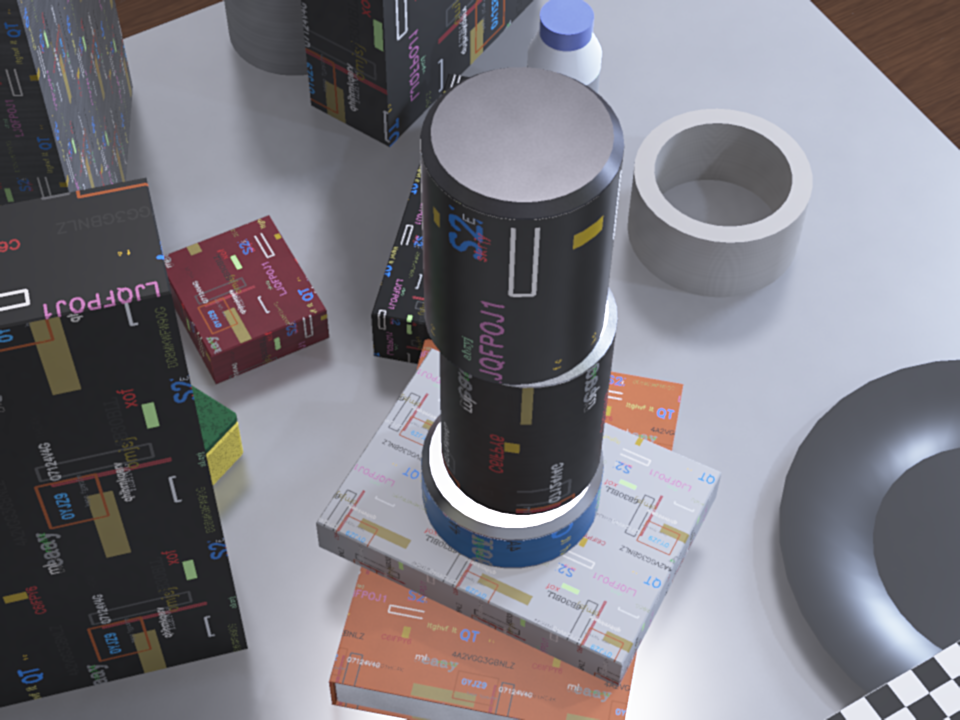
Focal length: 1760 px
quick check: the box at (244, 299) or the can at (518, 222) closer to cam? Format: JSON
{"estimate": "can"}
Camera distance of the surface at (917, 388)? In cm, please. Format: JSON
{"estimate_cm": 92.7}
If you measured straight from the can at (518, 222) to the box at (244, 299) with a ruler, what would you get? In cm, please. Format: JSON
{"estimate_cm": 35.3}
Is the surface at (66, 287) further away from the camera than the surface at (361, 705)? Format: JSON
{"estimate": false}
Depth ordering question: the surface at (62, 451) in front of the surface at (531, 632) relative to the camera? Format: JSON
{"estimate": true}
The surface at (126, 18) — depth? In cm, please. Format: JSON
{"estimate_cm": 202.1}
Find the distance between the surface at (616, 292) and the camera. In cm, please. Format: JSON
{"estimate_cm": 97.9}
